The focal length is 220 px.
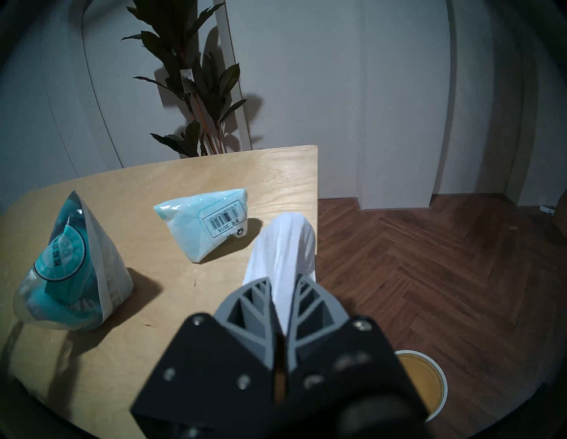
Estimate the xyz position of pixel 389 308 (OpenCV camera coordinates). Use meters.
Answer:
(0.474, 0.386, 0.893)

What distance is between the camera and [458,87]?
3.775 feet

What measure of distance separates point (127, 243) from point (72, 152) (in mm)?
2299

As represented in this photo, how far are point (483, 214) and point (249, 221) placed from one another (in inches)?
70.62

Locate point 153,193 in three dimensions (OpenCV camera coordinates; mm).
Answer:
(-212, -44, 346)

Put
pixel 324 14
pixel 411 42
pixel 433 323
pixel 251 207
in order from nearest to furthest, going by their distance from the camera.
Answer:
1. pixel 251 207
2. pixel 433 323
3. pixel 411 42
4. pixel 324 14

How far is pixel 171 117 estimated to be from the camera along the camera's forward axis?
1.382 m

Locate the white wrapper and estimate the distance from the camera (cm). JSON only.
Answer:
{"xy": [285, 245], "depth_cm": 12.0}

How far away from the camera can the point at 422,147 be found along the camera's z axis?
48.96 inches

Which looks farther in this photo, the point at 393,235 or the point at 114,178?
the point at 393,235

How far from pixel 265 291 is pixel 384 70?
4.616ft

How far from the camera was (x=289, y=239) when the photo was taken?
12.3cm

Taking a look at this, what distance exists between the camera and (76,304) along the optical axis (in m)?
0.119

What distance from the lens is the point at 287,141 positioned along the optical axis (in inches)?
61.06

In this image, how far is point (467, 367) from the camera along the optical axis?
0.613 meters

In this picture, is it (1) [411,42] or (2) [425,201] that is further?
(2) [425,201]

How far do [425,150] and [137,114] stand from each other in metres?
2.124

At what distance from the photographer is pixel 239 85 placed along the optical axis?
4.531 feet
